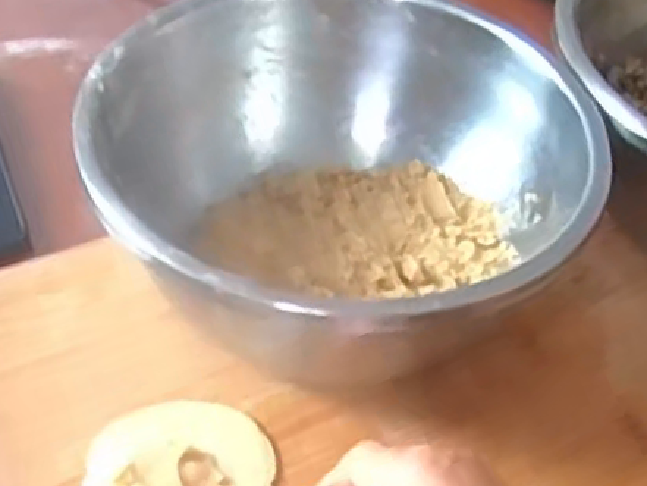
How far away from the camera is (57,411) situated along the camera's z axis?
16.90 inches

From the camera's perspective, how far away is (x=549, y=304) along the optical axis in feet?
1.62

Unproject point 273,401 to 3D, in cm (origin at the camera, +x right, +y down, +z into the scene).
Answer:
(-2.1, 7.2, 44.4)

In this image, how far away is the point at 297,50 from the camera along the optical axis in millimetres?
475

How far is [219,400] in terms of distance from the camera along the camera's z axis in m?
0.44

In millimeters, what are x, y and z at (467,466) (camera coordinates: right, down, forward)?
(50, 76, 324)

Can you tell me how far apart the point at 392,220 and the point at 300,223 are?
5.0 cm

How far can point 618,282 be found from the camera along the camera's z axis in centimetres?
50.2

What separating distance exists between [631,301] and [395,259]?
12.9 centimetres

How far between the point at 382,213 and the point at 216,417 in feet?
0.48

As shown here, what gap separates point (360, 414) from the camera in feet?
1.41

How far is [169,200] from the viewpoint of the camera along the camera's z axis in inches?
18.00

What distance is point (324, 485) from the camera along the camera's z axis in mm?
383

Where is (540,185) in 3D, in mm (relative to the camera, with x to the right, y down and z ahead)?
(113, -30, 479)

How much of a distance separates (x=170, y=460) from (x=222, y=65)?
0.18 m

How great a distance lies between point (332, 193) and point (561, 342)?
0.15 meters

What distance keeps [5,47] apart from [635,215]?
0.41 meters

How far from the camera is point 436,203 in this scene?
51.9 centimetres
